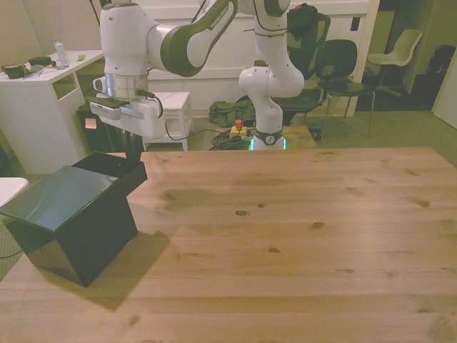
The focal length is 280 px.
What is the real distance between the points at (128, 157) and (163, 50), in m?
0.266
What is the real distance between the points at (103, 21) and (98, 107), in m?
0.203
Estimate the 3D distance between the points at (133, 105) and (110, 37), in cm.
13.1
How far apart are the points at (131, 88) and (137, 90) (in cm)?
1.2
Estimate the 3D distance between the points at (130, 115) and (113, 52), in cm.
12.7
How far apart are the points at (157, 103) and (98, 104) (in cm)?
18.6
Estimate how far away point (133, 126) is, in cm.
60.9
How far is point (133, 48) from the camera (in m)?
0.543
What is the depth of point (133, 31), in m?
0.534
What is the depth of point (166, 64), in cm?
57.6
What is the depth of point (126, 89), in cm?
56.9
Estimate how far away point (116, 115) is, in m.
0.634
